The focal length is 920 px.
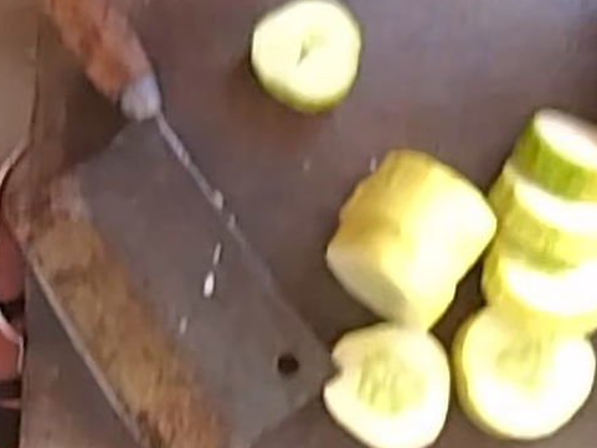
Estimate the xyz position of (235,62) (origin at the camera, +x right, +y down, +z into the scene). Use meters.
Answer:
(-0.031, -0.078, 0.444)

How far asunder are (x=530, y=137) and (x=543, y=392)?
0.11 m

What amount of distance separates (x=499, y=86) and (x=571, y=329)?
12.6 centimetres

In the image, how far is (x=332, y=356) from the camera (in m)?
0.40

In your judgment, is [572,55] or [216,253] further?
[572,55]

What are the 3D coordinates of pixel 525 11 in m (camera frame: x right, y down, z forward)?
(0.109, -0.103, 0.463)

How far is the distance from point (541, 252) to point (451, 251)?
0.139ft

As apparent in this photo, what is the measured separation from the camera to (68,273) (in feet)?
1.34

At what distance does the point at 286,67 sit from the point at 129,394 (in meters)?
0.17

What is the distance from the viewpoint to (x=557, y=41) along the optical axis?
46.2cm

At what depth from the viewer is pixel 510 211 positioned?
1.307 feet

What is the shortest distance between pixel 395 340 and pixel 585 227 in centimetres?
9.1

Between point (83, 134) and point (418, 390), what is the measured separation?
7.62 inches

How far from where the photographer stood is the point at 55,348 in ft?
1.33

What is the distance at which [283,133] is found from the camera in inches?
17.23

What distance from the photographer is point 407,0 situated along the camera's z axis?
1.501 feet

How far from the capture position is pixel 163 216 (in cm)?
41.0

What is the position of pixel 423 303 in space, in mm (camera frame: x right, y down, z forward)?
(50, 32, 383)

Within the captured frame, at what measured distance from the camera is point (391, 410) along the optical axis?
394 mm

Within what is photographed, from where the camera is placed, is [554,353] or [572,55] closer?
[554,353]
